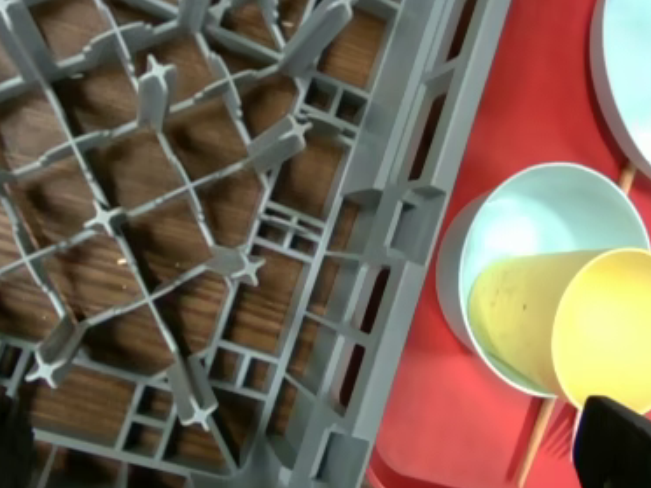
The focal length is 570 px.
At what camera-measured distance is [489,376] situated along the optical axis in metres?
0.334

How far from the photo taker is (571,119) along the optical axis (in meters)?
0.350

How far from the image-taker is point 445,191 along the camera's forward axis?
0.699 ft

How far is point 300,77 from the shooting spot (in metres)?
0.283

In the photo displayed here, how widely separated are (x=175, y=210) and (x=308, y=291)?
0.252ft

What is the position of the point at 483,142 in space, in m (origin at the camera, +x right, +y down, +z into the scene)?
(0.091, -0.059, 0.331)

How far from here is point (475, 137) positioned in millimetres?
329

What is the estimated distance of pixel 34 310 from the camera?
0.846ft

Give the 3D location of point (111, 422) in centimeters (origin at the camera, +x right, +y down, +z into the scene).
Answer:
(-10.2, 8.5, 26.8)

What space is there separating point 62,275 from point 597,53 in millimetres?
318

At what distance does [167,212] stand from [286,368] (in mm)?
97

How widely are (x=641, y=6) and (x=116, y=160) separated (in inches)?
13.15

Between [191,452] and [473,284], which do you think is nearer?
[191,452]

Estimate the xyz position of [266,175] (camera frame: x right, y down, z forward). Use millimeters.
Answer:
(-30, -34, 283)

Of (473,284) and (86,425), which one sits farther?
(473,284)

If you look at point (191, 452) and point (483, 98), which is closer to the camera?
point (191, 452)

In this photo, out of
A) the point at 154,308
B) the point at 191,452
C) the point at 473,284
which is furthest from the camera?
the point at 473,284

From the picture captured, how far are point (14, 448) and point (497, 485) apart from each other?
1.011 ft

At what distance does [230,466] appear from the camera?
0.272 meters

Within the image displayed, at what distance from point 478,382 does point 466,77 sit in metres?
0.187

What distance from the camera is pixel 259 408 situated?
283 millimetres

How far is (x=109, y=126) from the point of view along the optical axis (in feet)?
0.874

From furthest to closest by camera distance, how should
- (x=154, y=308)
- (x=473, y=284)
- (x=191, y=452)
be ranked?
(x=473, y=284), (x=191, y=452), (x=154, y=308)
